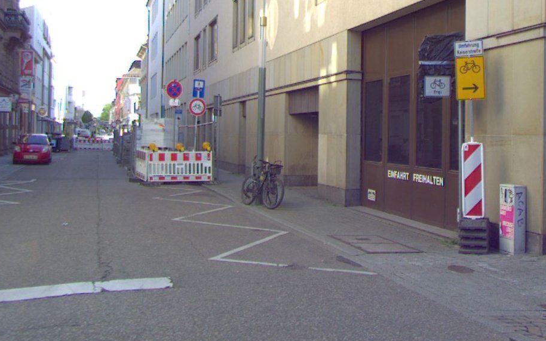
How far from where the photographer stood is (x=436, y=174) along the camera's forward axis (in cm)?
1093

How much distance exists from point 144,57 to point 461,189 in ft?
233

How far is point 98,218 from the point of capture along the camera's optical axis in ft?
35.9

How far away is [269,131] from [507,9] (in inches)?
490

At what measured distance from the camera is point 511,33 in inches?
317

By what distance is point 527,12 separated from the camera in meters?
7.82

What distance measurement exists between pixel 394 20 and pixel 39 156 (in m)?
23.0

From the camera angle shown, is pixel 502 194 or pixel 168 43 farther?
pixel 168 43

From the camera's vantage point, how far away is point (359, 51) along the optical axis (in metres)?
14.1

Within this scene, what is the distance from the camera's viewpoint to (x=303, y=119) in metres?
18.9

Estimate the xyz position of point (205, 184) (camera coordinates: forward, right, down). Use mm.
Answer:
(18753, -2072, 403)

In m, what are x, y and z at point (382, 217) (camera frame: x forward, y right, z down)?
(11.69, 2.18, 0.89)

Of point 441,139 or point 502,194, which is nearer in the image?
point 502,194

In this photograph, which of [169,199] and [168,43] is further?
[168,43]

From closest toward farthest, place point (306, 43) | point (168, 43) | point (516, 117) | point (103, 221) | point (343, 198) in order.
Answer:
point (516, 117), point (103, 221), point (343, 198), point (306, 43), point (168, 43)

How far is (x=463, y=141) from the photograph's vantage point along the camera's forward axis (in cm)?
850

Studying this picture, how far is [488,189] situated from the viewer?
8.76m

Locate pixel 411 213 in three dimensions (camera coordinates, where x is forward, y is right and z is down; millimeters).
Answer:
(11781, 2791, 827)

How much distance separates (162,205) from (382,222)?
4.90 metres

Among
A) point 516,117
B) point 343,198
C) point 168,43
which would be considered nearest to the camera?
point 516,117

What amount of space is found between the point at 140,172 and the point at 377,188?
982 centimetres

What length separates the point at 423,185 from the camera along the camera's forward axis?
1141 cm

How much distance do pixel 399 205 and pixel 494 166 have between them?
400 centimetres
